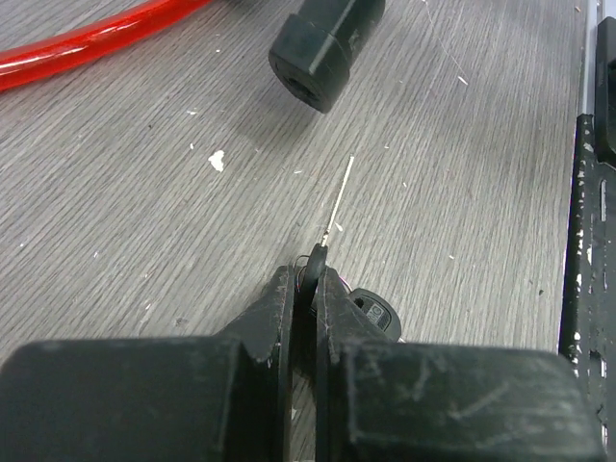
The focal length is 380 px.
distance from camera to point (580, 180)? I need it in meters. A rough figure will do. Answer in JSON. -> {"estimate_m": 0.25}
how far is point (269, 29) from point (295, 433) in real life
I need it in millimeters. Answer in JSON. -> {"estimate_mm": 205}
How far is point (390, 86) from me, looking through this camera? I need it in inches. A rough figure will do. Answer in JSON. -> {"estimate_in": 9}
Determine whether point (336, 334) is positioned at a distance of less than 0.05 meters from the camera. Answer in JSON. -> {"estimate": false}
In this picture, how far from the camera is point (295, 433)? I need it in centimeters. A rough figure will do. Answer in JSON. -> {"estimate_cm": 13}
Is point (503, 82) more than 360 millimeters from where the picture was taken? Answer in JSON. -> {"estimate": false}
